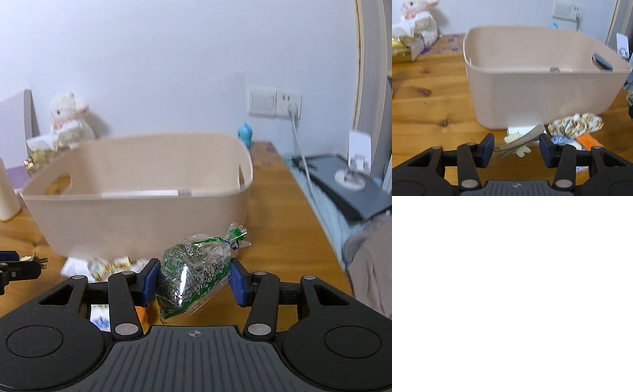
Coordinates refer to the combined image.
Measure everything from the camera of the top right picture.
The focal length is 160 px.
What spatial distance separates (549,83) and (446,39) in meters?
0.515

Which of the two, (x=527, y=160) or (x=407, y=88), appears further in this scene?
(x=407, y=88)

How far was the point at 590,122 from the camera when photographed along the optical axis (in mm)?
205

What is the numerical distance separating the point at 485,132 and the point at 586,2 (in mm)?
766

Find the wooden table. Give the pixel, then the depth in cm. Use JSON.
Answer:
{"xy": [420, 108], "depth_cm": 27.6}

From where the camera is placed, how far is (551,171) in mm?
207

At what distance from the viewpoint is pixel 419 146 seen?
215 millimetres

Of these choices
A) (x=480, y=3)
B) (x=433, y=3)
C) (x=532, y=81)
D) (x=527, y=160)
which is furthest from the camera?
(x=480, y=3)

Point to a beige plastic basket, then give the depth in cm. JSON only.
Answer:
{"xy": [538, 86], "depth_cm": 19.4}

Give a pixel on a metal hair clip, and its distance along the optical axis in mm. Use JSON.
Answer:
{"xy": [523, 140], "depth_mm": 146}

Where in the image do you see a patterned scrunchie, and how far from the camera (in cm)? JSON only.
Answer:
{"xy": [576, 124], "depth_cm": 21.0}

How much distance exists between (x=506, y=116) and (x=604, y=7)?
2.763 feet

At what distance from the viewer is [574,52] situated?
389 mm

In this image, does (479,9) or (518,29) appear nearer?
(518,29)

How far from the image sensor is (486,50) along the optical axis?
0.348 meters

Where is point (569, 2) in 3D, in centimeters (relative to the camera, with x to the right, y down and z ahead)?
(26.0, -44.7, 62.0)

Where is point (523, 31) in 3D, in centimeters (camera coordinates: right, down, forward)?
(2.3, -15.2, 34.2)

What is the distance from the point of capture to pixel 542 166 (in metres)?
0.212

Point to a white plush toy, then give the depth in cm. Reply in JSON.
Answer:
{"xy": [417, 14], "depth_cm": 42.3}

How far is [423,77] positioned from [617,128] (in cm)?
46.3

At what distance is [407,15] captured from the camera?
41.6cm

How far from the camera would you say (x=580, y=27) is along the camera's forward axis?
2.370 feet
